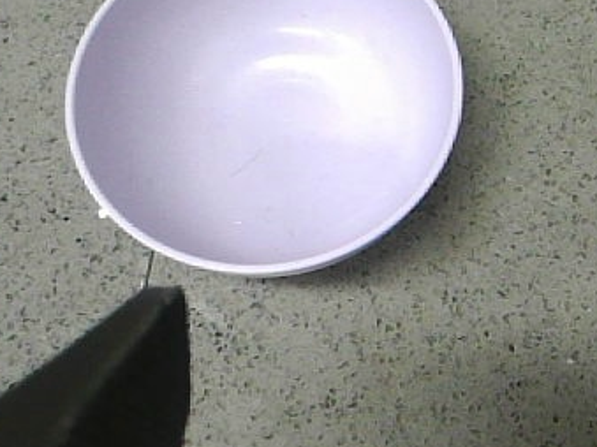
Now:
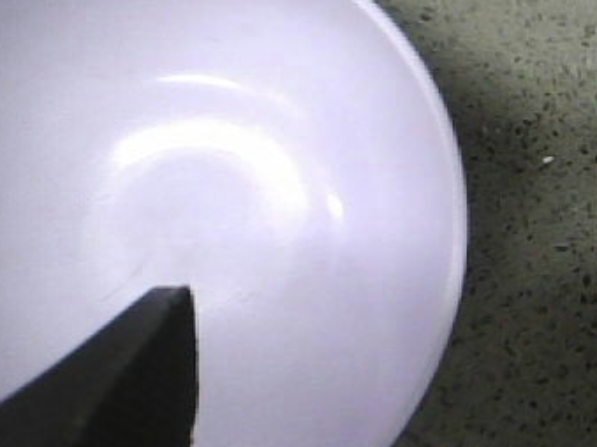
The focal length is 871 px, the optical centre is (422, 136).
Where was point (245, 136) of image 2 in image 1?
[321, 73]
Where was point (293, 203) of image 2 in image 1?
[352, 113]
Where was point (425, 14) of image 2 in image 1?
hidden
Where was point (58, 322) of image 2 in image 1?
[203, 180]
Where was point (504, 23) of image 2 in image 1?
[490, 15]
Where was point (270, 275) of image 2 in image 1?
[337, 157]
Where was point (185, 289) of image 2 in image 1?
on the gripper
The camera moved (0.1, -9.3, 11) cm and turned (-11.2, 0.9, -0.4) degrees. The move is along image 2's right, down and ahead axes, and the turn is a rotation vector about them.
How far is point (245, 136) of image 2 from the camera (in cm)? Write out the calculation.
Same point in image 1: (321, 73)
Lens distortion: small
With the camera's turn undone = (321, 73) rotated by (11.2, -0.9, 0.4) degrees = (304, -104)
Disparity in y = -104 - 136 = -240 px
Pixels from centre = -104 - 136 = -240 px
Depth = (focal length · move down - pixels from centre · move ahead) / disparity = (871 · (-9.3) - (-240) · 11) / (-240) = (-8100.3 - (-2640)) / (-240) = -5460.3 / (-240) = 22.8 cm
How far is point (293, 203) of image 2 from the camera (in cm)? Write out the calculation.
Same point in image 1: (352, 113)
Lens distortion: small
With the camera's turn undone = (352, 113) rotated by (11.2, -0.9, 0.4) degrees = (337, -61)
Disparity in y = -61 - 203 = -264 px
Pixels from centre = -61 - 136 = -197 px
Depth = (focal length · move down - pixels from centre · move ahead) / disparity = (871 · (-9.3) - (-197) · 11) / (-264) = (-8100.3 - (-2167)) / (-264) = -5933.3 / (-264) = 22.5 cm
